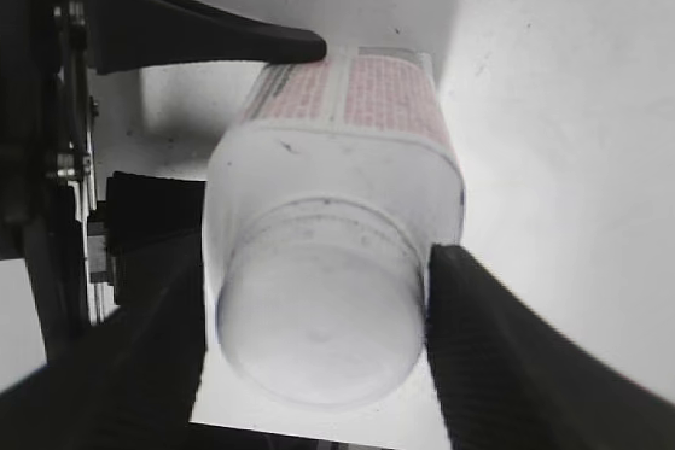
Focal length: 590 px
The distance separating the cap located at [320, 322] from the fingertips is 0.7 inches.
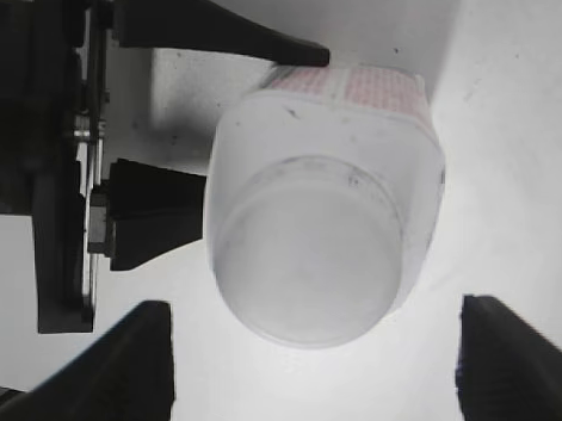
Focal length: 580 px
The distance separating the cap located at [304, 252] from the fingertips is 0.8 inches.
